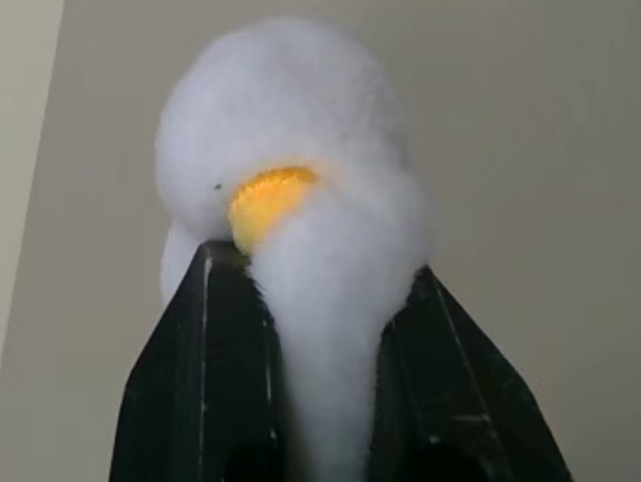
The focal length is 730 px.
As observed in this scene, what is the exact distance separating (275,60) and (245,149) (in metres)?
0.01

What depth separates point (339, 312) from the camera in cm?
6.7

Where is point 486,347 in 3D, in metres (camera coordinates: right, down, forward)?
(0.015, 0.010, 0.071)

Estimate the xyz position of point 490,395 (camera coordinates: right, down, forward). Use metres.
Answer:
(0.014, 0.013, 0.066)

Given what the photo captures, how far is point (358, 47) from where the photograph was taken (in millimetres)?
89

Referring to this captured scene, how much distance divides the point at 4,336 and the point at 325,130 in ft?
1.10

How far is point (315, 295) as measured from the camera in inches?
2.63

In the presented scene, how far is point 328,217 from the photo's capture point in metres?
0.07

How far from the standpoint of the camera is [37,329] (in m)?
0.33

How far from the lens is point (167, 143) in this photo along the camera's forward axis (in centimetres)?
8.4

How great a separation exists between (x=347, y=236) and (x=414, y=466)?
0.02 meters

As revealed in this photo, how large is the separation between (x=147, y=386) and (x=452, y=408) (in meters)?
0.03

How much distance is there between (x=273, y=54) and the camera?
0.271 ft

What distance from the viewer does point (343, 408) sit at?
0.223ft

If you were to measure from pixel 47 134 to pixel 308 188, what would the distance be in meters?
0.34

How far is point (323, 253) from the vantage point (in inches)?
2.66

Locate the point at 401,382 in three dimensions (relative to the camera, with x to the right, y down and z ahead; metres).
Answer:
(0.007, 0.012, 0.065)
